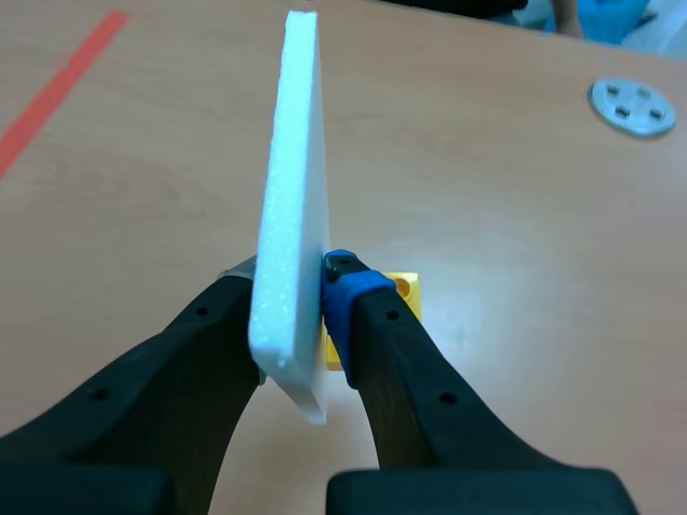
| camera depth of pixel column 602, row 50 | 0.446 metres |
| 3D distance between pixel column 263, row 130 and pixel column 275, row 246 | 0.277 metres |
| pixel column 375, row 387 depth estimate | 0.090 metres |
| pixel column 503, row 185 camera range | 0.330 metres |
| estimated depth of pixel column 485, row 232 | 0.304 metres |
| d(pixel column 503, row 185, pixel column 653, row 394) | 0.172 metres |
